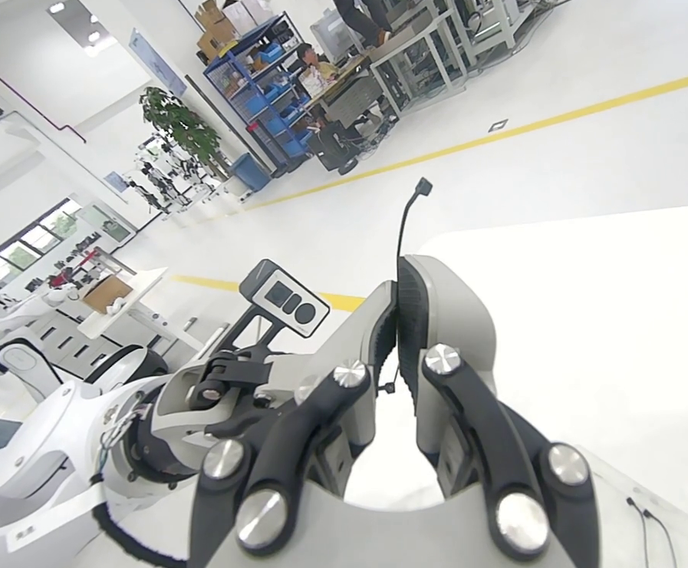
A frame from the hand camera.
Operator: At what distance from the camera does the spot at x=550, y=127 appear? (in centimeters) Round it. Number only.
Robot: 189
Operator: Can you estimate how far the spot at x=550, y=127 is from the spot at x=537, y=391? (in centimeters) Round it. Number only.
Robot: 217
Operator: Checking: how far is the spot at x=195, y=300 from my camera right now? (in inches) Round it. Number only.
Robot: 141
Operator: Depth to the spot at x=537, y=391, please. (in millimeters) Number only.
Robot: 319
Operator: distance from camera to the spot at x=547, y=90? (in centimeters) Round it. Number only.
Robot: 222
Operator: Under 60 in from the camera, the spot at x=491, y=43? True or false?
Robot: False
